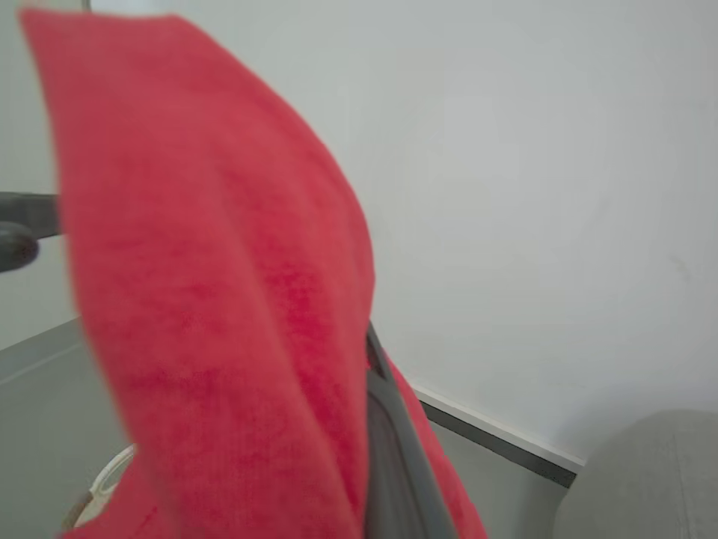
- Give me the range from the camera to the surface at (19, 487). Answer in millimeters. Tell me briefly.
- About 566 mm from the camera.
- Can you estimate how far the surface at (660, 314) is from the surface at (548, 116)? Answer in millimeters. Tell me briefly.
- Around 291 mm, point to point.
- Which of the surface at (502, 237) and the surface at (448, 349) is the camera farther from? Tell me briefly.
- Probably the surface at (448, 349).
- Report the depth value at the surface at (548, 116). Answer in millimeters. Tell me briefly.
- About 474 mm.
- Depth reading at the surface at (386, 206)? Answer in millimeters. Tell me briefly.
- I'd say 646 mm.
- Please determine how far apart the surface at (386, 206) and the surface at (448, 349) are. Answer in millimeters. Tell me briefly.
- 282 mm
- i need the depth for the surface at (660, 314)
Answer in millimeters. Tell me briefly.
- 464 mm or so.
